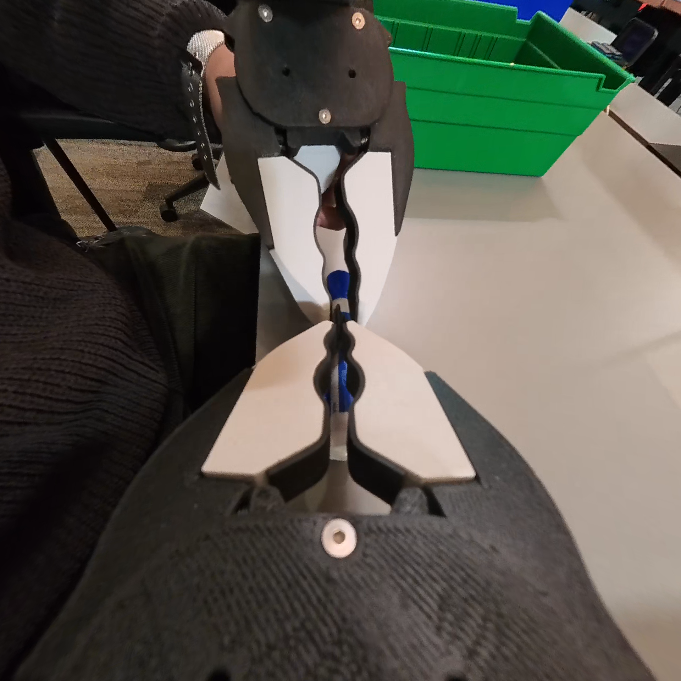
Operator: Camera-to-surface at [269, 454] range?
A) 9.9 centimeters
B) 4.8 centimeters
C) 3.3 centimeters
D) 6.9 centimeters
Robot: D) 6.9 centimeters
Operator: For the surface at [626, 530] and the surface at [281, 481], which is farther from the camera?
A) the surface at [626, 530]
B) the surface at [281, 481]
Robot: A) the surface at [626, 530]
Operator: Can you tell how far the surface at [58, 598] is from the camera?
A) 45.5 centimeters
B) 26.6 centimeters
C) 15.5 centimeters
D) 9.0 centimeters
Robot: C) 15.5 centimeters
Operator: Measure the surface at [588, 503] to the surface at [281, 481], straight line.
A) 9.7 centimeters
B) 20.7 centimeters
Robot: B) 20.7 centimeters
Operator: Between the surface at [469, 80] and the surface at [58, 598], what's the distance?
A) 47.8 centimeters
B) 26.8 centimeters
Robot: A) 47.8 centimeters
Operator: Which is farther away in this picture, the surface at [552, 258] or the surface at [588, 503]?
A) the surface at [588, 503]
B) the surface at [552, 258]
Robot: B) the surface at [552, 258]
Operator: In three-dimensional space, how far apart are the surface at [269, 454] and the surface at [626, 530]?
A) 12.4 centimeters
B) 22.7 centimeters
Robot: B) 22.7 centimeters
